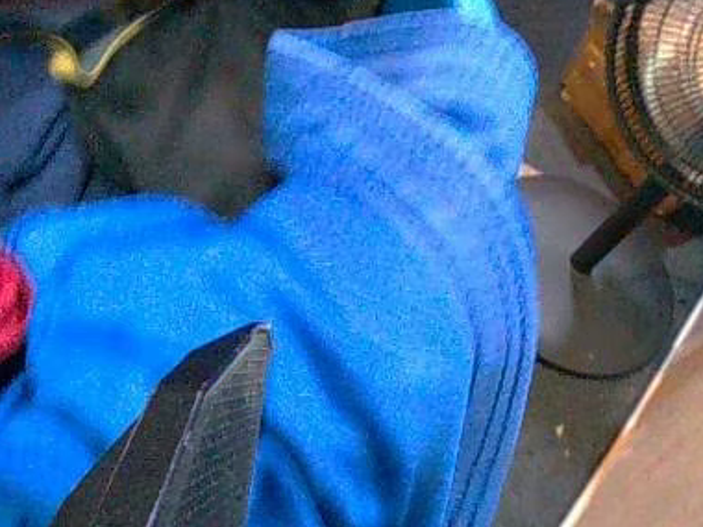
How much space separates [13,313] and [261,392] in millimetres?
68

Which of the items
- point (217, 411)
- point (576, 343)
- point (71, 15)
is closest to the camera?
point (217, 411)

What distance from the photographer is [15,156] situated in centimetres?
25.0

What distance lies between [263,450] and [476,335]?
57mm

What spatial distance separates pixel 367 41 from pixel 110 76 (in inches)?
3.82

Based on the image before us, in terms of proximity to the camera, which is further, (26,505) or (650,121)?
(650,121)

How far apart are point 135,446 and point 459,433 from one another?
0.309 feet

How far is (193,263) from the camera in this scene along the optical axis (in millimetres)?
154

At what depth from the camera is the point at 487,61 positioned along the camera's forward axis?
0.213 metres

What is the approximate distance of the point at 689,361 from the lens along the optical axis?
882mm

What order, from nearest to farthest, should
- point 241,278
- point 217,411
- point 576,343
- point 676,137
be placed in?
point 217,411 → point 241,278 → point 676,137 → point 576,343

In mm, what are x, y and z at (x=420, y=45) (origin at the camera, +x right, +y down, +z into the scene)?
(21, -65, 220)

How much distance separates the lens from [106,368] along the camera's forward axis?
0.136 meters

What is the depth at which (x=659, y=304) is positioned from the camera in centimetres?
105.7

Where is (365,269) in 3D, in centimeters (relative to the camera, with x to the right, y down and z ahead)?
(0.3, 0.1, 16.3)

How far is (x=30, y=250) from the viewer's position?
16.7 cm

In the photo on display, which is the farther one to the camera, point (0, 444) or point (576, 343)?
point (576, 343)

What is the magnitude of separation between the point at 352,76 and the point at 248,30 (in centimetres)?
8.7

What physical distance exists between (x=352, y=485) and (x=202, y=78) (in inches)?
7.17

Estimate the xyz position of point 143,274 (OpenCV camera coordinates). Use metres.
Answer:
(-0.041, 0.002, 0.153)

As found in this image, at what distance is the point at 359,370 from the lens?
0.480 ft

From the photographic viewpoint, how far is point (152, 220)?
0.183m

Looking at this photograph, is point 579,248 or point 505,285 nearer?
point 505,285
